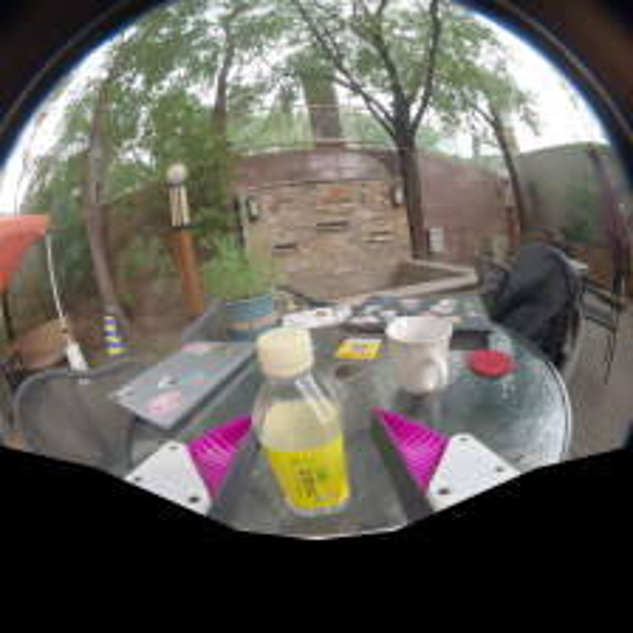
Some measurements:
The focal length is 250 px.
Prompt: Need depth of the small red disc at x=490, y=363 from the camera. Measure in cm. Number only.
Response: 34.1

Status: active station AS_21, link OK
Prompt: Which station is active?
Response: Station AS_21

Prompt: Who's farther from the camera here, the flat grey tray-like sheet at x=170, y=385 or the small yellow-and-dark packet at x=357, y=348?
Response: small yellow-and-dark packet

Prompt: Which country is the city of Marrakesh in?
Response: Marrakesh is in Morocco.

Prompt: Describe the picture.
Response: A gripper with magenta ribbed fingers is around a clear bottle with a yellow label on an outdoor glass table, with a white mug, sticker-covered flat items, a potted plant, chairs and trees beyond.

Prompt: Taking depth into account, what's the distance between the small red disc at x=490, y=363 and the flat grey tray-like sheet at x=170, y=385? Measure in cm. Number only.
Response: 57.5

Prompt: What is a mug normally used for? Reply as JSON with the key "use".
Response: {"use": "holding drinks"}

